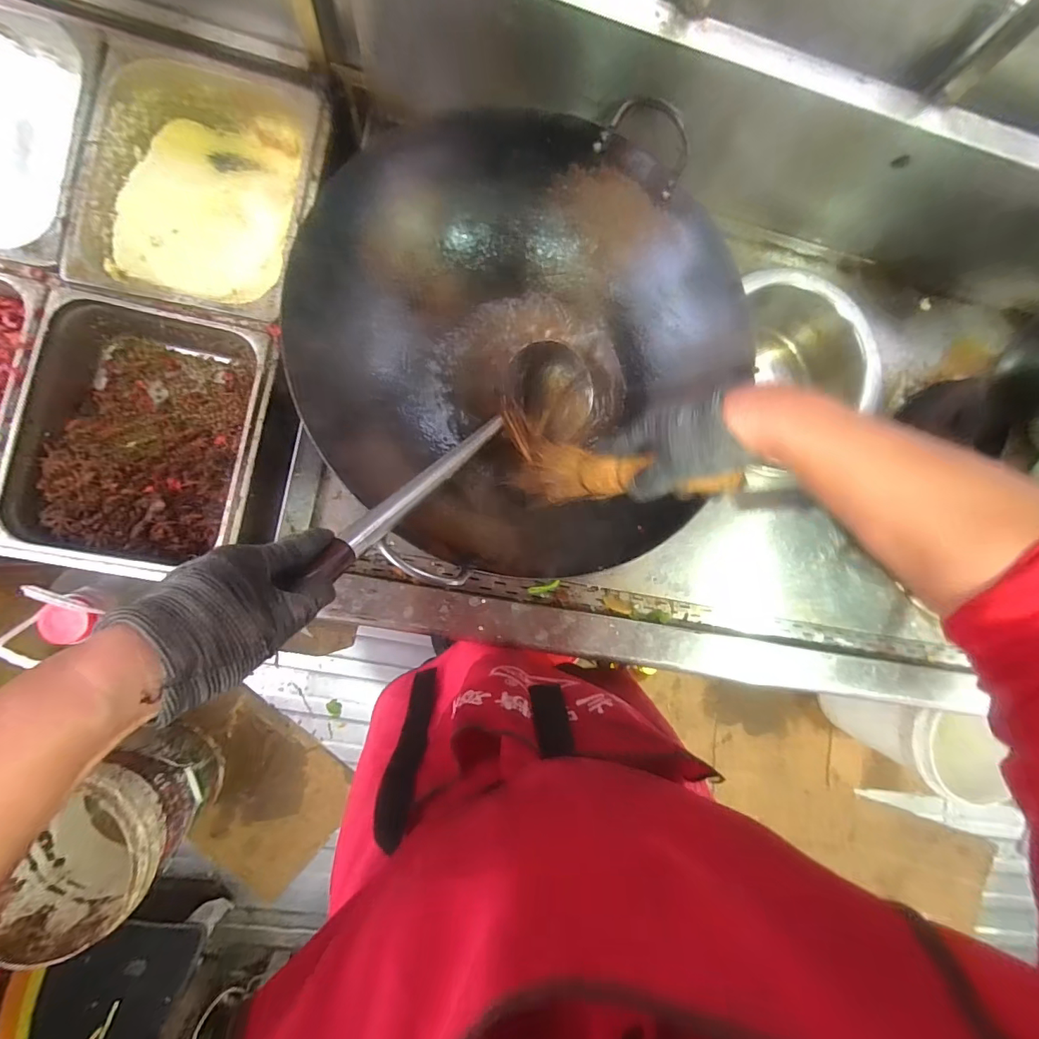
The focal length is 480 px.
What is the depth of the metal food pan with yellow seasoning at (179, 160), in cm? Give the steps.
Endpoints: (223, 62), (168, 300)
Real span ≈ 33.3 cm
Span in the image = √((223 − 168)² + (300 − 62)²) = 244 px
Distance from the camera = focal length × real span / span in the image = 480 × 33.3 / 244 = 65.5 cm
